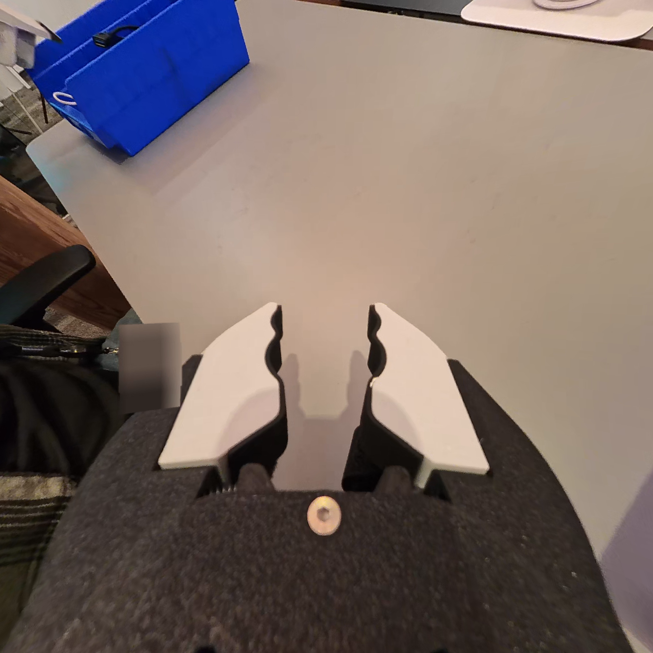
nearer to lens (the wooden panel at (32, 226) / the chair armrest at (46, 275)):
The chair armrest.
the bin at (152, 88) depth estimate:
39 cm.
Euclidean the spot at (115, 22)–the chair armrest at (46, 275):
44 cm.
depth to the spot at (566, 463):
17 cm.
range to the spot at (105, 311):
82 cm.
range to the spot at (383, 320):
11 cm.
